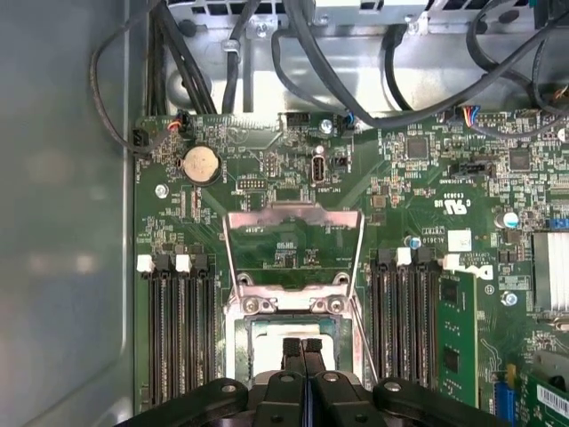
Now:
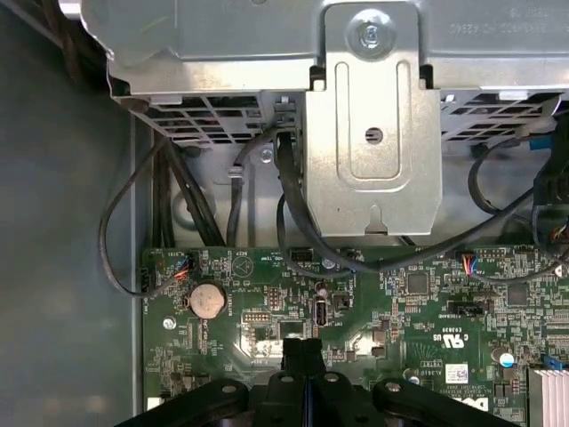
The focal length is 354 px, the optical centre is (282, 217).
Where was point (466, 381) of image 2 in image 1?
[469, 248]
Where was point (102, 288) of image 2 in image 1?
[92, 124]
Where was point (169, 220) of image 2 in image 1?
[163, 96]
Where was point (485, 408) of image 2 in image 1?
[490, 277]
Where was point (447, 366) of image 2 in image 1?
[450, 232]
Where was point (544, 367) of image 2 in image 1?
[550, 232]
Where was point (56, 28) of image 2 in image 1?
out of view
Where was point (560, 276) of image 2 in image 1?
[563, 140]
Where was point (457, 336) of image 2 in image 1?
[459, 202]
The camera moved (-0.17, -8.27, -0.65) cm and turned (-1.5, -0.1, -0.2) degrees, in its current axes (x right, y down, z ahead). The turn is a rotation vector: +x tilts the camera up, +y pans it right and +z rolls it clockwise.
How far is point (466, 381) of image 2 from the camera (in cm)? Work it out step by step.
Same point in image 1: (469, 248)
Lens distortion: small
With the camera's turn undone = (469, 248) rotated by (1.5, 0.1, 0.2) degrees = (469, 239)
Shift in y = 239 - 381 = -142 px
Pixels from centre = 239 - 217 = 22 px
Depth = (focal length × move down - pixels from centre × move ahead) / shift = (354 × (-8.27) - 22 × (-0.65)) / (-142) = (-2927.58 - (-14.3)) / (-142) = -2913.28 / (-142) = 20.5 cm
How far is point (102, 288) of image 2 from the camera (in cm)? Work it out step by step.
Same point in image 1: (92, 124)
Lens distortion: small
With the camera's turn undone = (92, 124) rotated by (1.5, 0.1, 0.2) degrees = (92, 113)
Shift in y = 113 - 288 = -175 px
Pixels from centre = 113 - 217 = -104 px
Depth = (focal length × move down - pixels from centre × move ahead) / shift = (354 × (-8.27) - (-104) × (-0.65)) / (-175) = (-2927.58 - 67.6) / (-175) = -2995.18 / (-175) = 17.1 cm
